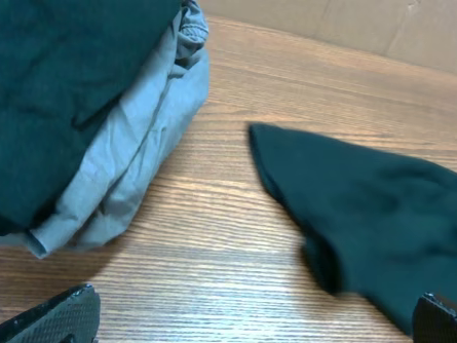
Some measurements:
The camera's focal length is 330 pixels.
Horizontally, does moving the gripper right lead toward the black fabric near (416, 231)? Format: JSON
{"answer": true}
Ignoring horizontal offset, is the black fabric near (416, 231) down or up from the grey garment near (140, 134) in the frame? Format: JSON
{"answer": "down"}
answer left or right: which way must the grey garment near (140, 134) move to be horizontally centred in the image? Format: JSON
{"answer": "right"}
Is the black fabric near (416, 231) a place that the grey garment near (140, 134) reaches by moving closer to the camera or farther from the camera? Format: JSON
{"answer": "farther"}
